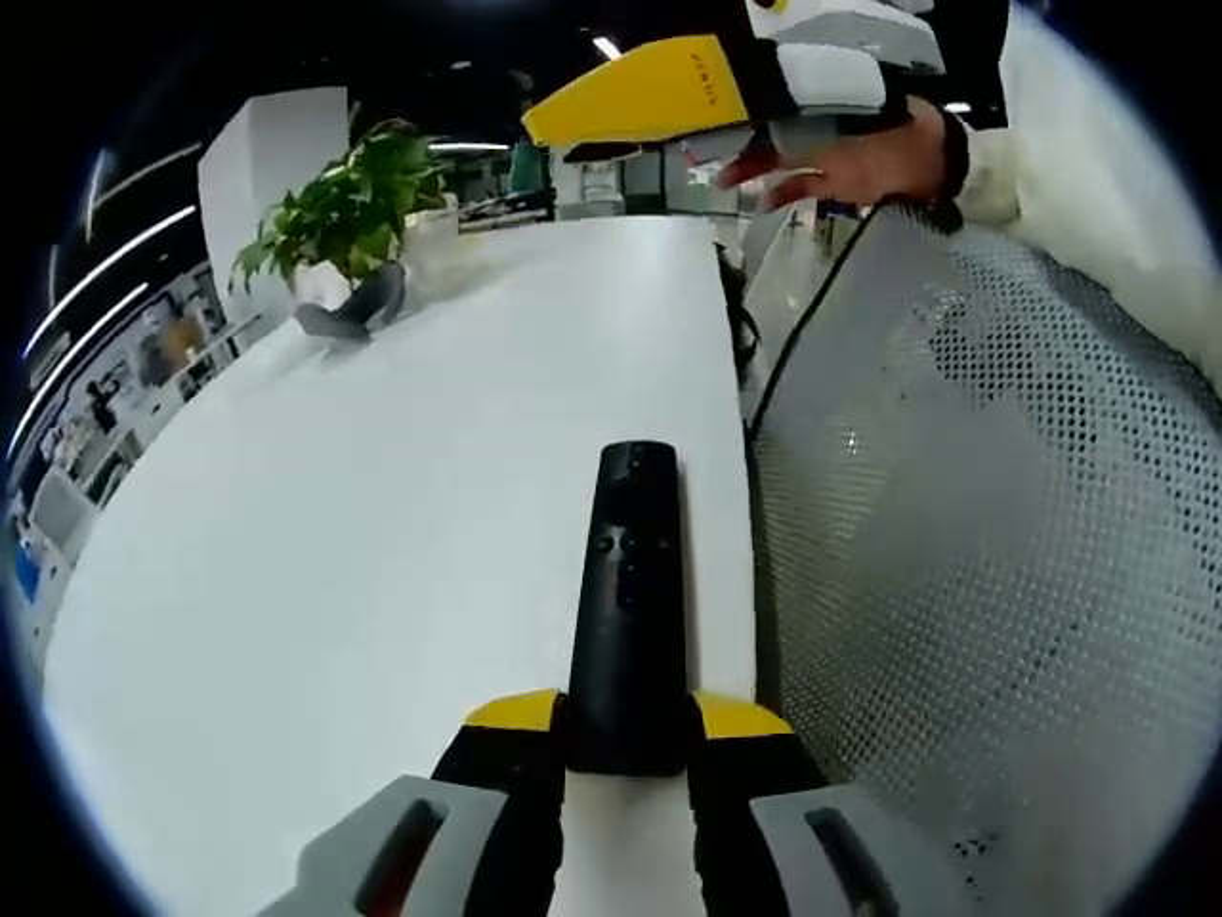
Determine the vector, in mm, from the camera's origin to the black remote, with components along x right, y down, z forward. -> (-2, 59, 100)
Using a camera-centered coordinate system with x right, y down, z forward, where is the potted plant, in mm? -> (-396, -381, 365)
